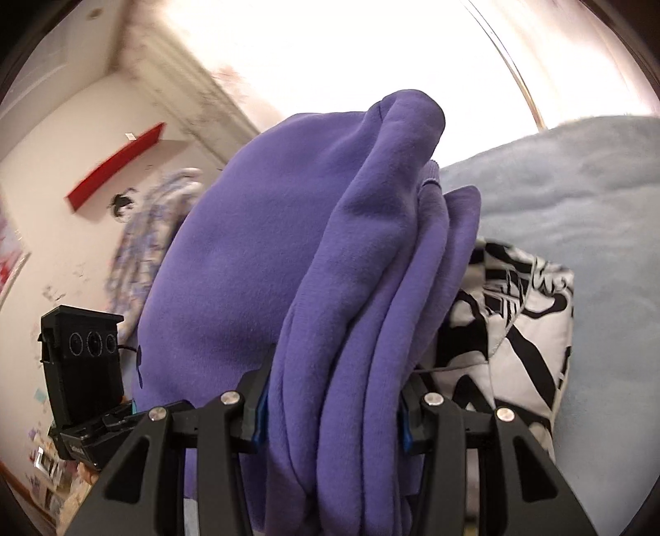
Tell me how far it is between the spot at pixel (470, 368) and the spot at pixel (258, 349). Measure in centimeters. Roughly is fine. 14 centimetres
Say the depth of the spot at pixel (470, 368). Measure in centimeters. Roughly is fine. 15 centimetres
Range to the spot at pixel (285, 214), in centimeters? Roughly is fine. 12 centimetres
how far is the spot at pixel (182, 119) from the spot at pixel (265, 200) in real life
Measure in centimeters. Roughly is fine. 152 centimetres
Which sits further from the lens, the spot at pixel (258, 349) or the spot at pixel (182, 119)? the spot at pixel (182, 119)
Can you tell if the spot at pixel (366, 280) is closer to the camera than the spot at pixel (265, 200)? yes
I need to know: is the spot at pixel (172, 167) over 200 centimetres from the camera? no
